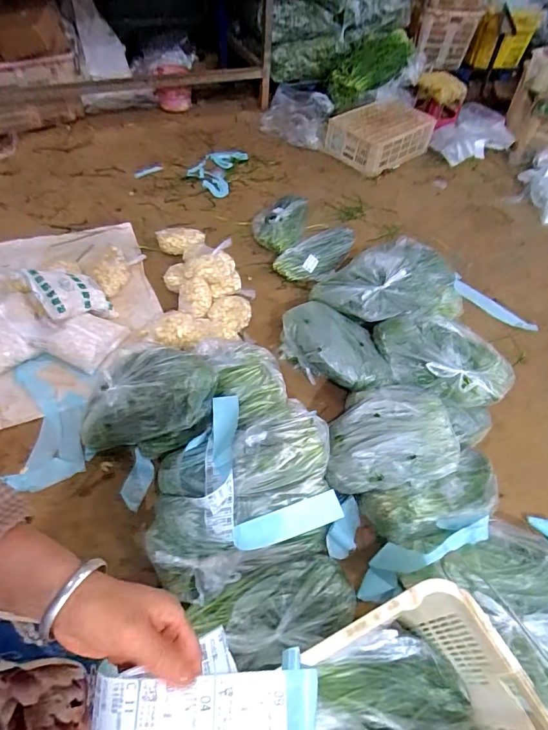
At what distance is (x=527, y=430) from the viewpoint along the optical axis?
1449 millimetres

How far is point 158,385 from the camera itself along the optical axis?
1.09 meters

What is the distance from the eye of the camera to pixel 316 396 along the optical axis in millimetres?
1423

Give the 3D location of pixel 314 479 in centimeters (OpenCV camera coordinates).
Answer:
(10.6, 30.2, 107.4)

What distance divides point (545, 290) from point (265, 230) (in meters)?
1.33

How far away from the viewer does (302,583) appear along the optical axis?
1.00 m

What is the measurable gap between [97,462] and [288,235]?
1210 millimetres

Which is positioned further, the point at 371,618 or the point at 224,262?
the point at 224,262

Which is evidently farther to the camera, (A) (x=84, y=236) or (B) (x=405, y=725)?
(A) (x=84, y=236)

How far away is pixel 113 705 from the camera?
0.928 ft

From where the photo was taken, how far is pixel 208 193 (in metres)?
2.10

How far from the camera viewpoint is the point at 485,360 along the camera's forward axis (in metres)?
1.33

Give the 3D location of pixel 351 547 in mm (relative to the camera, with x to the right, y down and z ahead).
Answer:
(213, 506, 1133)

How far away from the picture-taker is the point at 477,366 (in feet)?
4.38

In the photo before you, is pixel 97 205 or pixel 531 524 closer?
pixel 531 524

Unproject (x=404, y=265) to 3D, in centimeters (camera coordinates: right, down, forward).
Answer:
(47.2, -36.0, 147.8)

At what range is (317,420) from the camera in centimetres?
110.8

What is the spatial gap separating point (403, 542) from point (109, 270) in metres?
1.37

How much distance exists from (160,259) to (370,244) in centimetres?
99.6

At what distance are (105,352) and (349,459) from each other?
2.842 ft

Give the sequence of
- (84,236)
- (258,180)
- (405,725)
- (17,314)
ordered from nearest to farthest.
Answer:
(405,725) < (17,314) < (84,236) < (258,180)

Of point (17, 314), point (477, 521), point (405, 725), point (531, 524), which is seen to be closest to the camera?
point (405, 725)

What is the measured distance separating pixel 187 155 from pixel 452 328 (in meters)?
1.79
